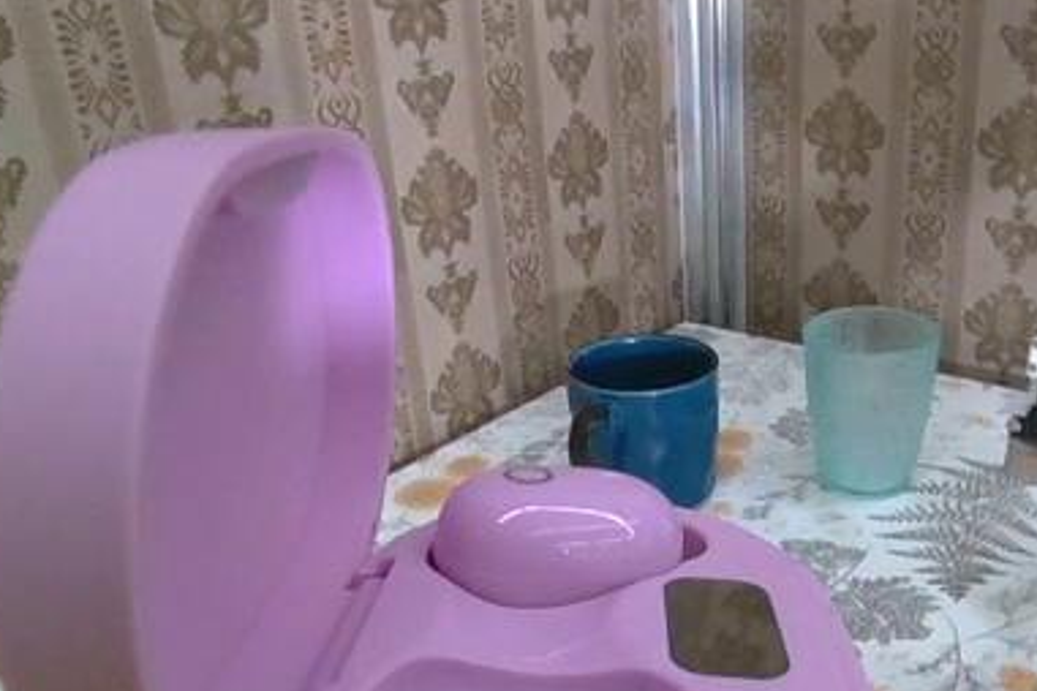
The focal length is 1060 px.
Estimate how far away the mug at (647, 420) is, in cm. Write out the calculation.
Actual span ~ 8.4 cm
Opposite edges: (572, 420), (717, 420)
Span in the image = 717 - 572 = 145 px
Depth = focal length * actual span / span in the image = 1060 * 8.4 / 145 = 61.4 cm
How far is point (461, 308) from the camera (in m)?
0.748
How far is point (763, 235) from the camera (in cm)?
91.5
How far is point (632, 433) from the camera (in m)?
0.593
